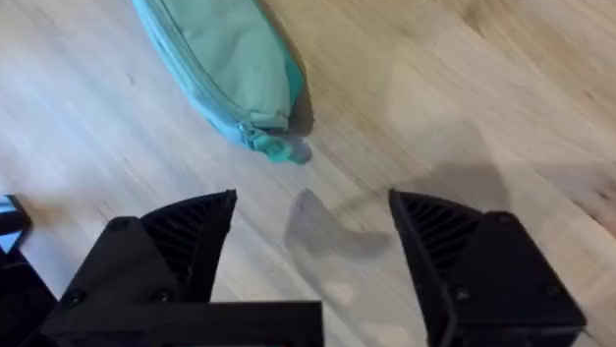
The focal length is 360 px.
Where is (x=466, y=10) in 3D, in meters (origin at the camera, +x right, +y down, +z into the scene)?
(0.110, -0.114, 0.247)

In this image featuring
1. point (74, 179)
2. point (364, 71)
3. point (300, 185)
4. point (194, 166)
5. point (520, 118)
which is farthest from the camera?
point (74, 179)

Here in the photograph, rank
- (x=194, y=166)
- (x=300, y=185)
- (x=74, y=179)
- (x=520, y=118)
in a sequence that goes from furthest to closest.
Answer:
(x=74, y=179), (x=194, y=166), (x=300, y=185), (x=520, y=118)

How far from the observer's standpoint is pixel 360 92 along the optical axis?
27.3 cm

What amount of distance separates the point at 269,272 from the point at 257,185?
0.247 feet

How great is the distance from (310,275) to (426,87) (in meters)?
0.172

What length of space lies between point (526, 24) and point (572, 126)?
7.4 centimetres

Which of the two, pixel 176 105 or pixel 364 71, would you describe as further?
pixel 176 105

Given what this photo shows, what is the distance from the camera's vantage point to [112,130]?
0.347 metres

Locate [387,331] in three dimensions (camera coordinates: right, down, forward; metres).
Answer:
(0.062, 0.122, 0.280)

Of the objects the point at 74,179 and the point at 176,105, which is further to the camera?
the point at 74,179

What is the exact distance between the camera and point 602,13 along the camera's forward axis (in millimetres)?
224

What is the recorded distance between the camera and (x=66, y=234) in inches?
14.82

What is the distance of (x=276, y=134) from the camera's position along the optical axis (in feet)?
0.866

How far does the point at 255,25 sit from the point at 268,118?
0.223ft

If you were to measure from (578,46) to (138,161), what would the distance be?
1.182ft

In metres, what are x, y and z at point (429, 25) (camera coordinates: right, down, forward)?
(0.087, -0.106, 0.255)

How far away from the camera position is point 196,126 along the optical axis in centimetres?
31.9

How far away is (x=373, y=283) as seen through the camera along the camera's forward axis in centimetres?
28.0

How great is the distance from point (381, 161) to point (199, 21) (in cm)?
15.8

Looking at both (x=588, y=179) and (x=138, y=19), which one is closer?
(x=588, y=179)

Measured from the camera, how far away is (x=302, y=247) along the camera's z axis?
29.7 centimetres

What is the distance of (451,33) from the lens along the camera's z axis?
0.251 meters
